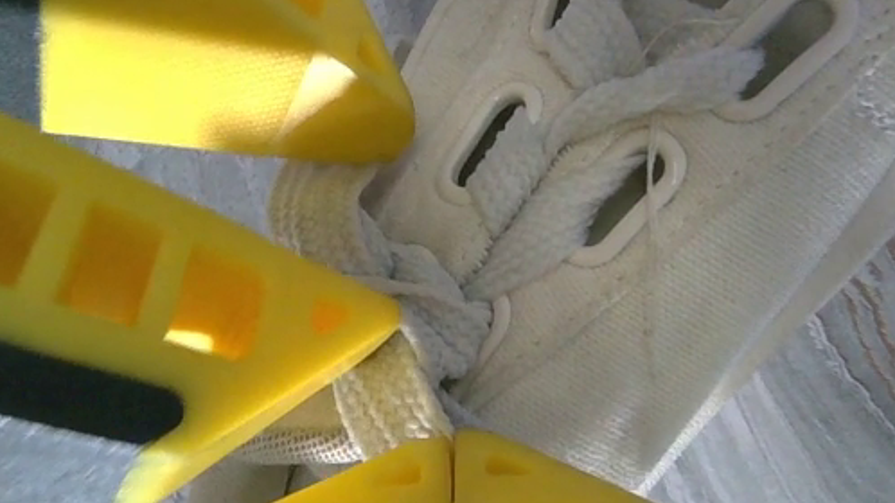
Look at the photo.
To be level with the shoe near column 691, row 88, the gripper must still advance 2.8 cm.
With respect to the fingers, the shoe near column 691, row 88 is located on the right.
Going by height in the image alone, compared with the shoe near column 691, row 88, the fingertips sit lower.
